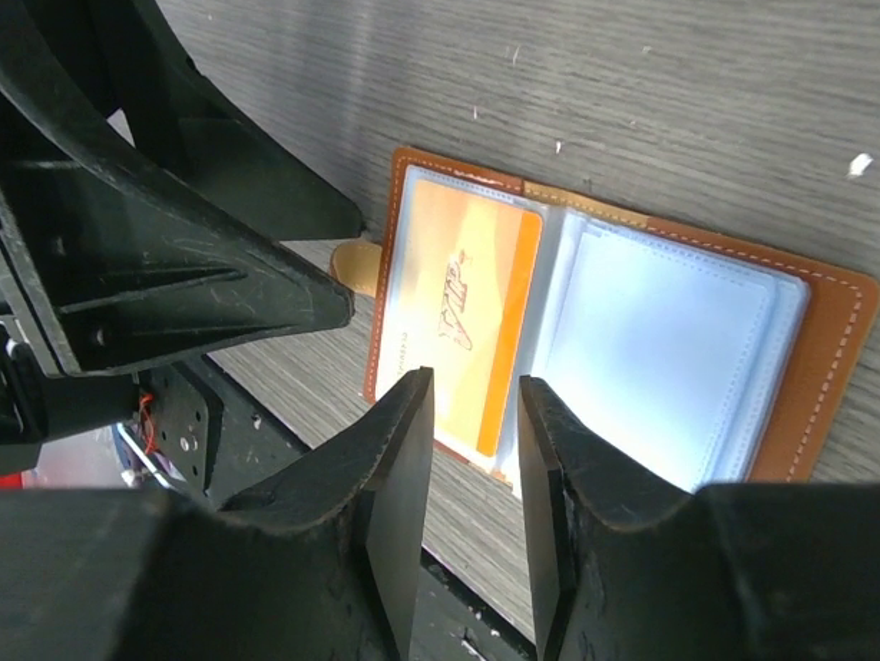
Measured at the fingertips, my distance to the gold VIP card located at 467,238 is 6.9 cm.
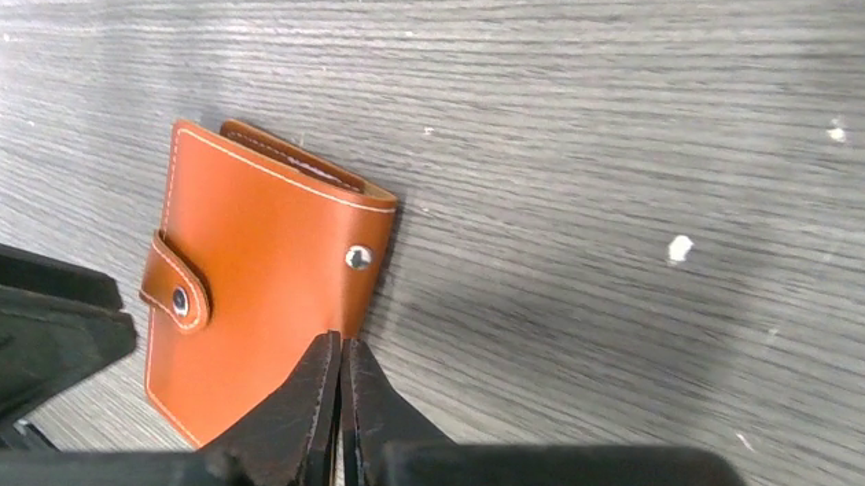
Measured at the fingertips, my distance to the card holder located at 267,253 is 3.6 cm.
